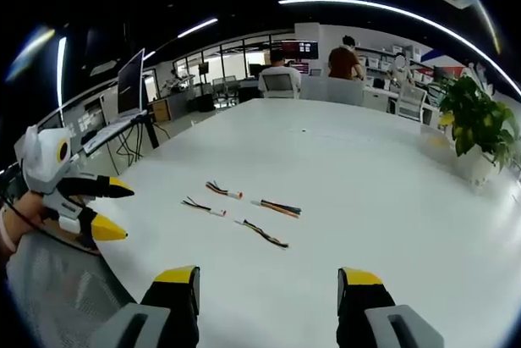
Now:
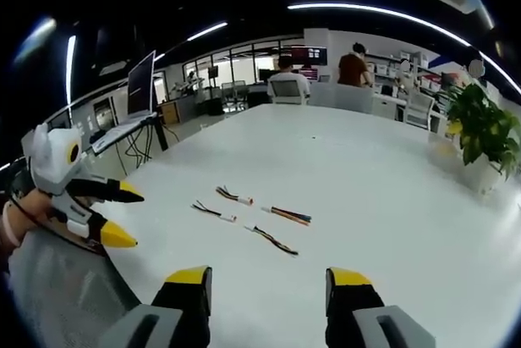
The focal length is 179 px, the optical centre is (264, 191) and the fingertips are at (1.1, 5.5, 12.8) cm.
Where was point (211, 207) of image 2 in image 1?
[201, 203]
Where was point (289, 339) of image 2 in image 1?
[283, 335]
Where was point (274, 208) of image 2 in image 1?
[264, 201]
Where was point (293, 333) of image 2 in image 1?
[286, 328]
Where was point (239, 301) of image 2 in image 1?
[230, 297]
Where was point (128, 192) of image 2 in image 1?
[118, 186]
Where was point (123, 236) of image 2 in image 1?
[112, 229]
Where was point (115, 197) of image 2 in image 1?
[105, 193]
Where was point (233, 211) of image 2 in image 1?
[223, 205]
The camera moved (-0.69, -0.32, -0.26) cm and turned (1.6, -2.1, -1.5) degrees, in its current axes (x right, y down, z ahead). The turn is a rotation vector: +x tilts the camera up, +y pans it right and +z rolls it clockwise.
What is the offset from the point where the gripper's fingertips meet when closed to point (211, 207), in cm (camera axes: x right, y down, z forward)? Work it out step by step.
Match in image 1: (201, 203)
Lens distortion: small
With the camera's turn undone = (201, 203) rotated by (-1.6, 2.1, 1.5) degrees = (208, 206)
Shift in x = 208 - 211 = -3 px, too small to triangulate
Depth ≈ 31.8 cm
Right of the camera ≈ -9.8 cm
Down from the camera ≈ 3.1 cm
From the fingertips = (right, down, depth) - fingertips = (-9.8, 3.1, 31.8) - (1.1, 5.5, 12.8) = (-10.9, -2.4, 19.0) cm
If I closed now, would that point be between the fingertips? no
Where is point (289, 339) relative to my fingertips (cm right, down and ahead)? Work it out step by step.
Match in image 1: (283, 335)
Lens distortion: too large to triangulate
Depth ≈ 13.6 cm
Right of the camera ≈ 2.6 cm
Down from the camera ≈ 15.4 cm
From the fingertips = (right, down, depth) - fingertips = (2.6, 15.4, 13.6) - (1.1, 5.5, 12.8) = (1.5, 9.9, 0.8) cm
If I closed now, would that point be between the fingertips? no
